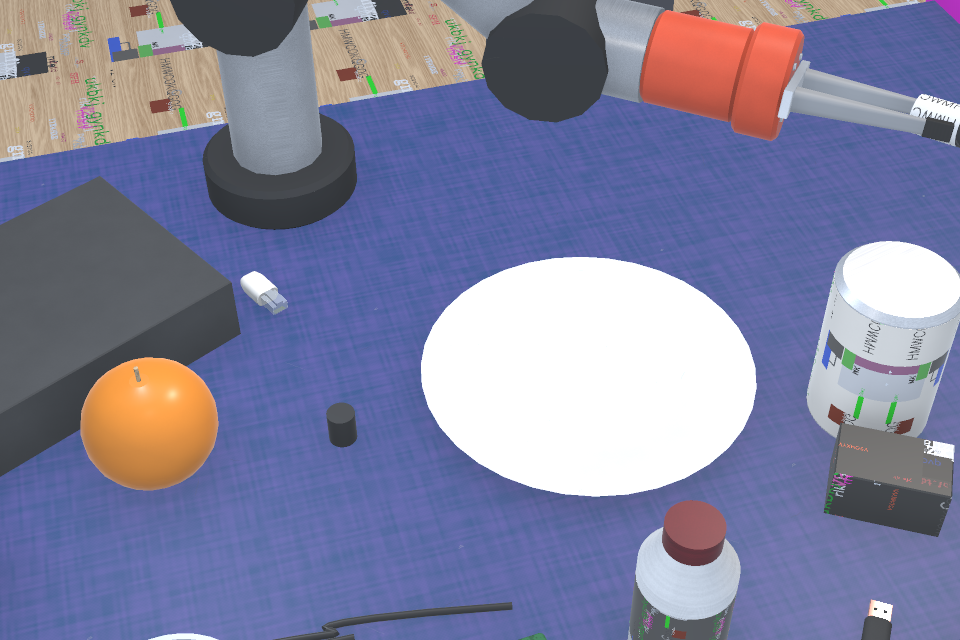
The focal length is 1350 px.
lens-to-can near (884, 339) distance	75.8 centimeters
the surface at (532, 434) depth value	82.9 centimeters
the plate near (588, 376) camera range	86.5 centimeters
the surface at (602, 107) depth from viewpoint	109.0 centimeters
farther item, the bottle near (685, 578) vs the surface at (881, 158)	the surface at (881, 158)
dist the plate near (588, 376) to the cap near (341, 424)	16.3 centimeters
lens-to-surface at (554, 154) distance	104.4 centimeters
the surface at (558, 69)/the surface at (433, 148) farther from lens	the surface at (433, 148)
